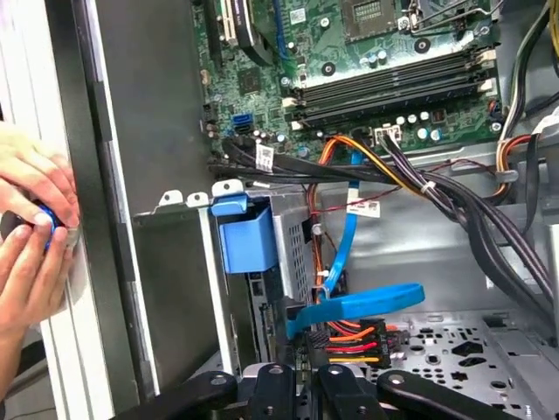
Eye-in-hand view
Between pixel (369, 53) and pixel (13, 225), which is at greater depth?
pixel (13, 225)
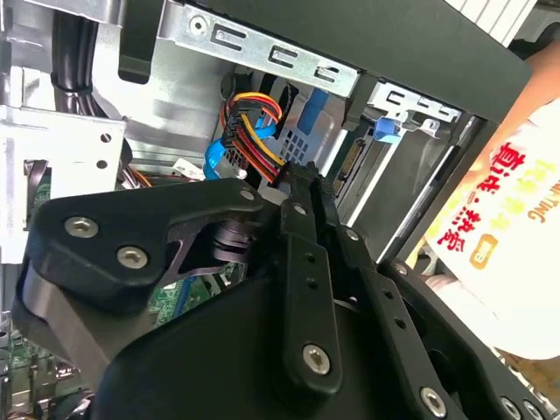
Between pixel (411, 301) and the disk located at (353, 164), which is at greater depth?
the disk located at (353, 164)
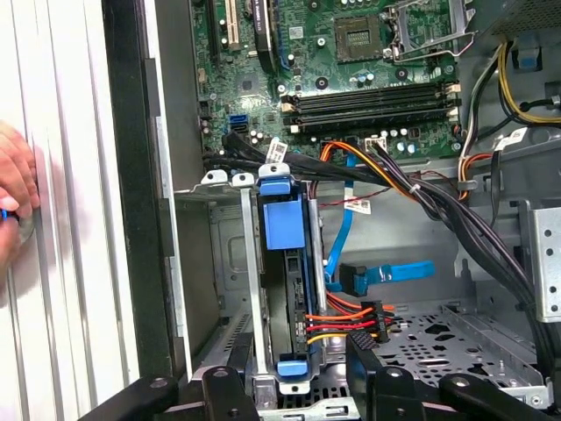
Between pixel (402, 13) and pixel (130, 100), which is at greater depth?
pixel (402, 13)
